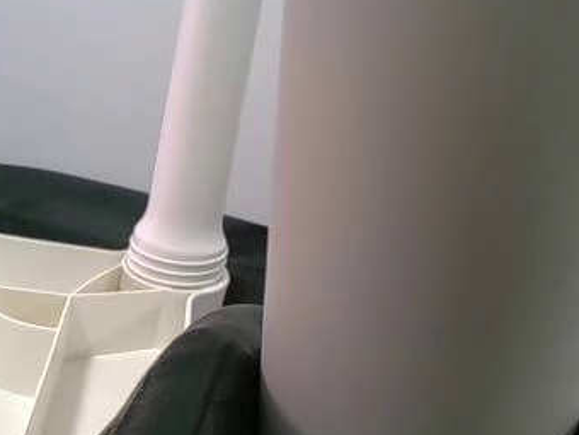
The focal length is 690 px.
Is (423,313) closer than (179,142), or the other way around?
(423,313)

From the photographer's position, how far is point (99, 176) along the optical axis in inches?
19.79

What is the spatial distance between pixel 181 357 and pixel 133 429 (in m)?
0.011

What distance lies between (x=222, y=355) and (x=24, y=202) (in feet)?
1.522

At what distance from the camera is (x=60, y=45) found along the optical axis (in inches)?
19.08

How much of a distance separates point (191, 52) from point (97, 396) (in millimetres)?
163

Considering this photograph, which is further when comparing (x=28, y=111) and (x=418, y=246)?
(x=28, y=111)

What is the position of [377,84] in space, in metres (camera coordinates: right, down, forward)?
(0.007, -0.010, 0.053)

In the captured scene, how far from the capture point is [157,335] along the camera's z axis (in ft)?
1.118

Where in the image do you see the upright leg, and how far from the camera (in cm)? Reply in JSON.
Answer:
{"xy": [472, 198], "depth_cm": 5.2}

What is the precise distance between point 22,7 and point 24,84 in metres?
0.050

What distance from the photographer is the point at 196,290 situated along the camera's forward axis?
1.129ft

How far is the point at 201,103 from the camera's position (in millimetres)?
326

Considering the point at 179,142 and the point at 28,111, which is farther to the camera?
the point at 28,111

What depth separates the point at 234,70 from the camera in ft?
1.079

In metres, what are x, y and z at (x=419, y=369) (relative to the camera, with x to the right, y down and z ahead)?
(0.011, 0.013, 0.057)

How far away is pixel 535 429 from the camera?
2.39 inches

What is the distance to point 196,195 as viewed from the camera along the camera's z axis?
1.098 feet
